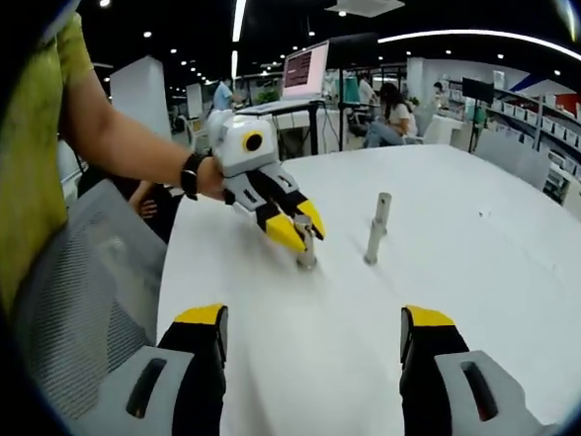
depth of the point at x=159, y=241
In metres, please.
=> roughly 0.32 metres
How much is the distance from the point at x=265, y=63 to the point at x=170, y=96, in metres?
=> roughly 2.64 metres
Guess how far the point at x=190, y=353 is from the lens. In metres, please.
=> roughly 0.09 metres
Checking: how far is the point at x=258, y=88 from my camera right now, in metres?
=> roughly 4.86 metres
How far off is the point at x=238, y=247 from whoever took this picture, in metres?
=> roughly 0.31 metres
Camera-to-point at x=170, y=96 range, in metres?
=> roughly 3.94 metres
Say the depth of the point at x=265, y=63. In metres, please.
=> roughly 4.51 metres
